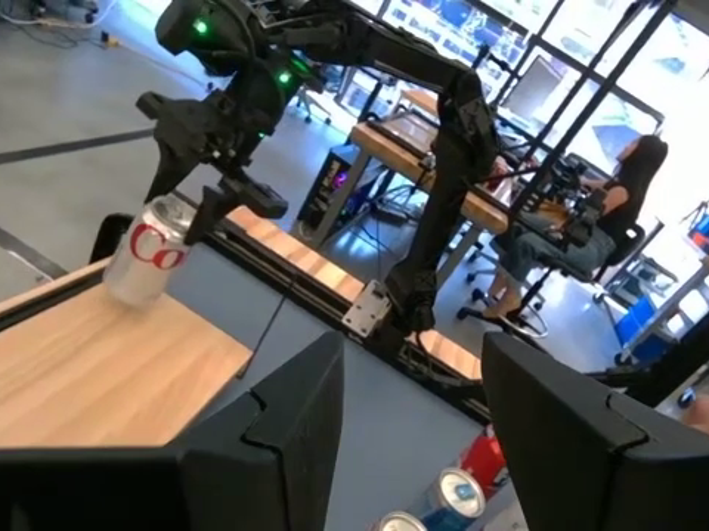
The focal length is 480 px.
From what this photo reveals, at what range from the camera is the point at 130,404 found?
19.08 inches

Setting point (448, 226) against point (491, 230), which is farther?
point (491, 230)

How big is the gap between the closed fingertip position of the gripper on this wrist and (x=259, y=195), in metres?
0.397

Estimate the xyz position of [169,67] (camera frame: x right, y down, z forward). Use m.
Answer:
(-1.611, -1.728, 4.212)

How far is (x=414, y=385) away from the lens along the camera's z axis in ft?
2.681

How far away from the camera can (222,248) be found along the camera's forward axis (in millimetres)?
850

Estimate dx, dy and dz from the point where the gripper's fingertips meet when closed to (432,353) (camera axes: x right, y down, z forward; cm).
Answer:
(13.6, 14.9, 80.5)

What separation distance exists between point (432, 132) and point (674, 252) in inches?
105.85

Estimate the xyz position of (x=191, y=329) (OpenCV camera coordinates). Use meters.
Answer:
(-0.204, 0.081, 0.605)

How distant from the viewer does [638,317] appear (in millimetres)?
3931

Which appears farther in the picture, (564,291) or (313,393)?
(564,291)

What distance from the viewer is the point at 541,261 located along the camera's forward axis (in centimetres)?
274.7

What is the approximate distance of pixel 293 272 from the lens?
0.899 meters

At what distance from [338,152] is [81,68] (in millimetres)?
1987

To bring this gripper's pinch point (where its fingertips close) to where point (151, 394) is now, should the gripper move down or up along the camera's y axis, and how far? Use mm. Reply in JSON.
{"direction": "down", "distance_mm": 115}

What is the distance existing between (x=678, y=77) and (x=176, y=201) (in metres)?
4.575

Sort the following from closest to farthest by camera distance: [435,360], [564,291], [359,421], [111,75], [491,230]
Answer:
[359,421], [435,360], [491,230], [111,75], [564,291]

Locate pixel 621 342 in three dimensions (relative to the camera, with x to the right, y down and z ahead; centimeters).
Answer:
(224.5, 65.4, 393.3)

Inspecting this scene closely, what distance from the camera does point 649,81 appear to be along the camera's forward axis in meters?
3.907

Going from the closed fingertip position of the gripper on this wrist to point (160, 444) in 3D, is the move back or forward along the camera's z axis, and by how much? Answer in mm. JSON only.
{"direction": "forward", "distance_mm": 356}

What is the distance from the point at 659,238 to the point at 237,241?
13.836ft

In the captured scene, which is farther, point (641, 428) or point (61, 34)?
point (61, 34)

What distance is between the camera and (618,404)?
6.8 centimetres

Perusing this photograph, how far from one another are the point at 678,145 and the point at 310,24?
4413 millimetres

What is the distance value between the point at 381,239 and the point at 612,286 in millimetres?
2475

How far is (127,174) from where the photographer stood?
2641mm

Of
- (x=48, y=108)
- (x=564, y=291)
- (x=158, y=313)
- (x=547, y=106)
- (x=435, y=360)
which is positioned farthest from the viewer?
(x=564, y=291)
